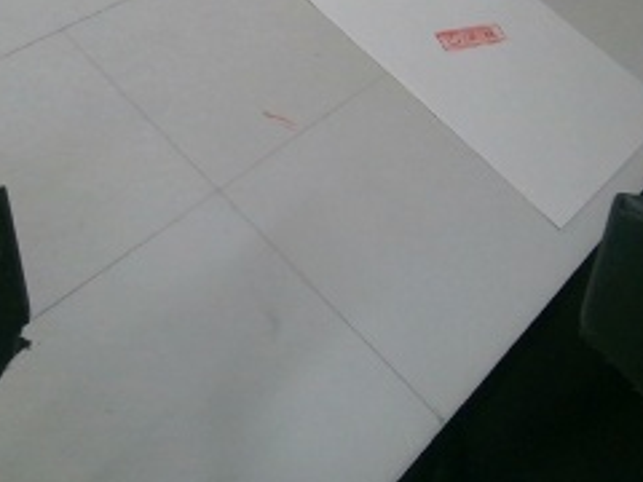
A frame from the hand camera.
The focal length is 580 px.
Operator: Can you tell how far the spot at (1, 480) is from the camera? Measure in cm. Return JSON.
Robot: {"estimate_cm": 14.3}
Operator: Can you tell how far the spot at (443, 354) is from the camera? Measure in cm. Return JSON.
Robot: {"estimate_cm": 19.8}
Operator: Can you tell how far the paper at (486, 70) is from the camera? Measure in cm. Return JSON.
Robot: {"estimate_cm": 27.0}
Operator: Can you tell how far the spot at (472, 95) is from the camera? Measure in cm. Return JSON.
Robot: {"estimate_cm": 26.1}
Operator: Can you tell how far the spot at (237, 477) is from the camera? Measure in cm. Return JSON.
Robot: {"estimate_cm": 16.1}
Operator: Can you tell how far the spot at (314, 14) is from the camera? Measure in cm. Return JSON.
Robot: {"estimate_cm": 25.9}
